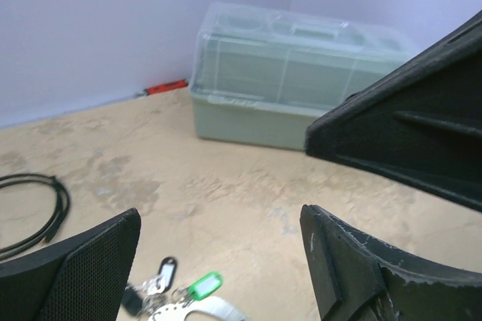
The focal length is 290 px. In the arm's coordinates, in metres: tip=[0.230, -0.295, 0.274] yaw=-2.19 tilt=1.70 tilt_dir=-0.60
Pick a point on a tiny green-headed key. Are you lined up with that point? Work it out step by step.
Tiny green-headed key: at (204, 283)
Where the gripper would land if it went straight down: below the image
Error right in the image ≈ -0.009 m
Error up in the image ≈ 0.085 m
Image right, in the arm's axes = (cos(yaw), sin(yaw)) = (cos(-2.19), sin(-2.19)) = (-0.580, -0.814)
Image up, in the arm's axes = (-sin(yaw), cos(yaw)) = (0.814, -0.580)
Move = error right · image right + error up · image up = -0.009 · (-0.580, -0.814) + 0.085 · (0.814, -0.580) = (0.074, -0.042) m
Goal = tip + move = (0.230, -0.295) + (0.074, -0.042) = (0.304, -0.337) m
Length of the move = √(0.074² + (-0.042)²) = 0.085 m
Lined up (within 0.02 m)? 0.085 ≥ 0.02, so no
